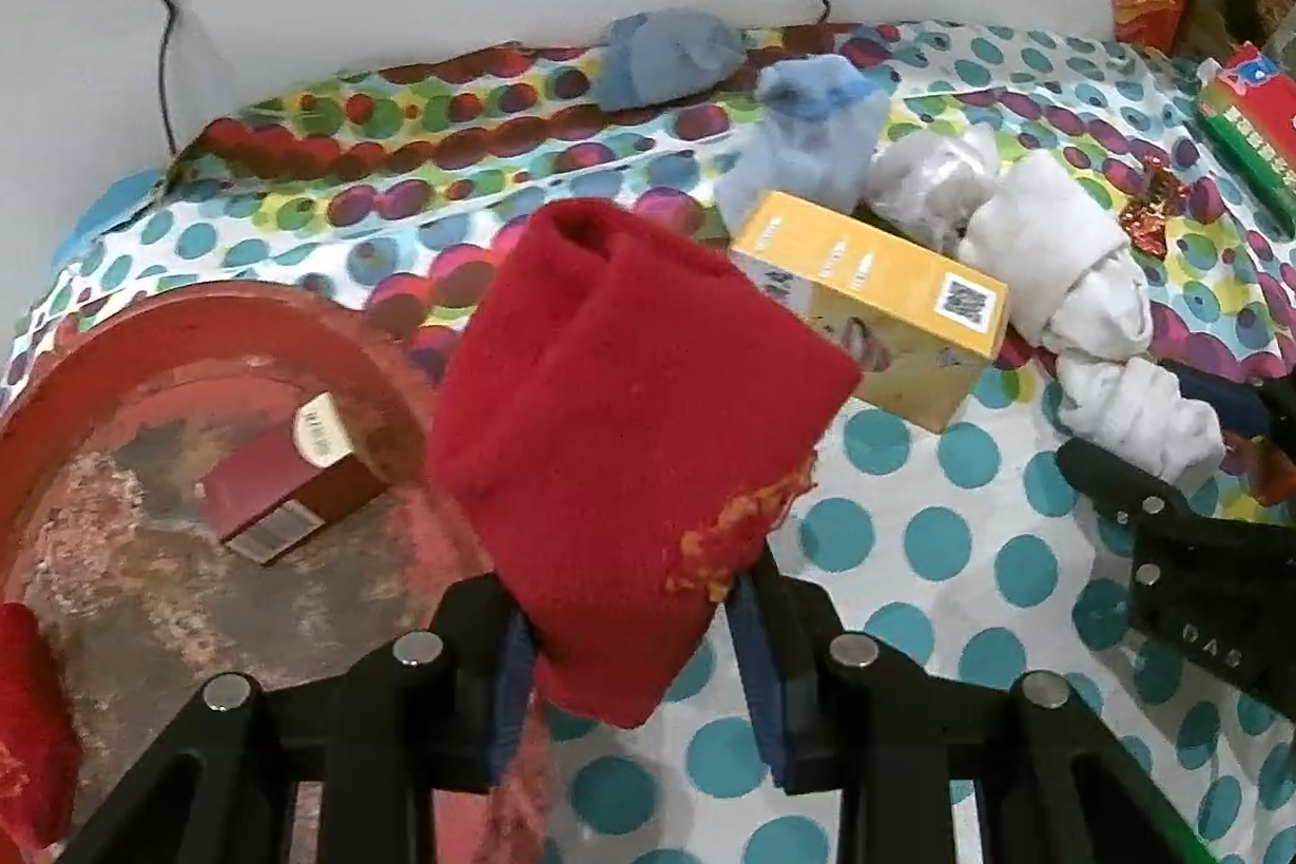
- grip width for the cloth located at (631, 411) (meters): 0.053
- more distant: the cloth located at (631, 411) or the yellow box located at (923, 321): yellow box
